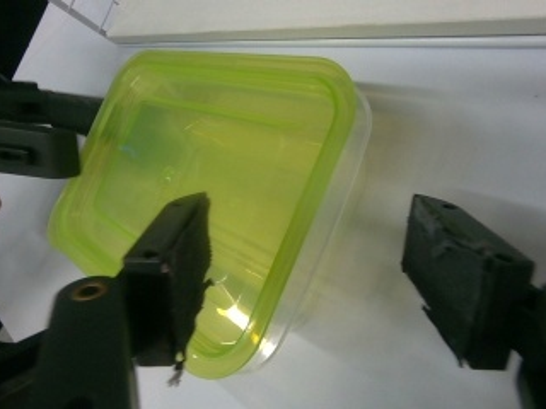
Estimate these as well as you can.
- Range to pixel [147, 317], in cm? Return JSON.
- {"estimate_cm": 7.4}
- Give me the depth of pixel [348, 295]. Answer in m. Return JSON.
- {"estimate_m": 0.148}
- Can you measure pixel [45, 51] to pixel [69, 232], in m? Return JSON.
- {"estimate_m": 0.331}
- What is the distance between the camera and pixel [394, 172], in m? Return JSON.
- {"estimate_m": 0.151}
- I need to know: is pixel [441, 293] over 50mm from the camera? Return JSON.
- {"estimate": true}
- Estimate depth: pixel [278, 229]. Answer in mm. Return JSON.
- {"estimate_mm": 172}
